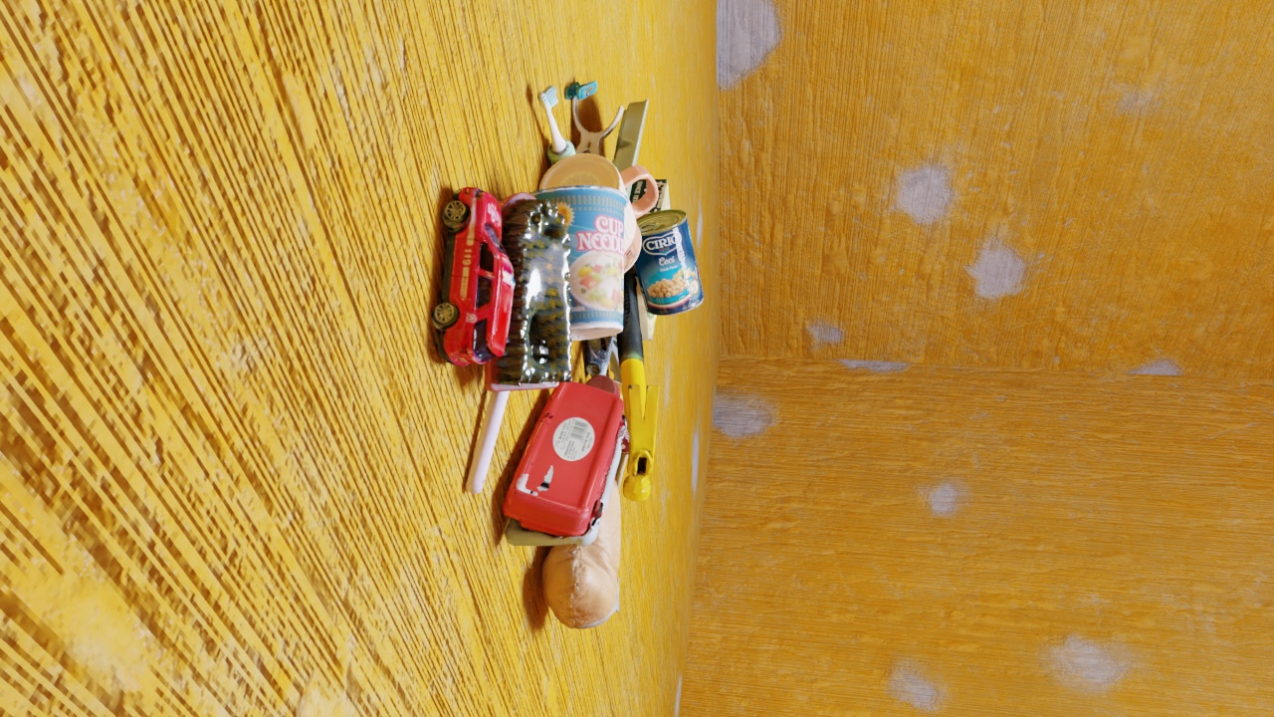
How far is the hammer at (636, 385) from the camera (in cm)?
102.2
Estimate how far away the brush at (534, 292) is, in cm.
67.6
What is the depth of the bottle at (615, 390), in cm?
112.6
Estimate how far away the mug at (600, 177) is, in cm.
87.7
